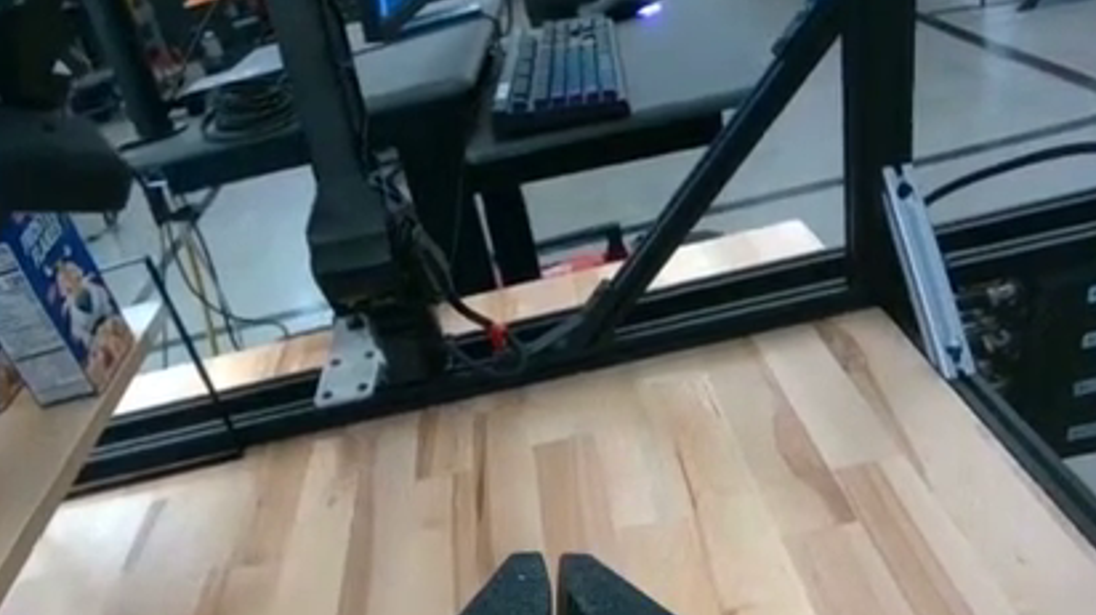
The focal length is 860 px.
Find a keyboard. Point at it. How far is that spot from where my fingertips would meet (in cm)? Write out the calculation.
Where the fingertips would meet: at (553, 590), depth ≈ 11.0 cm
Keyboard: at (562, 73), depth ≈ 107.2 cm
Ahead = object depth - fingertip depth = 107.2 - 11.0 = 96.2 cm
Right of the fingertips ≈ 10.2 cm
Down from the fingertips ≈ -47.6 cm
Distance = √(ahead² + right² + down²) = √(96.2² + 10.2² + (-47.6)²) = 107.8 cm
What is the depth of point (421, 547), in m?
0.56
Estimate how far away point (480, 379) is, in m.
0.69
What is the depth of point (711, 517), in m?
0.51
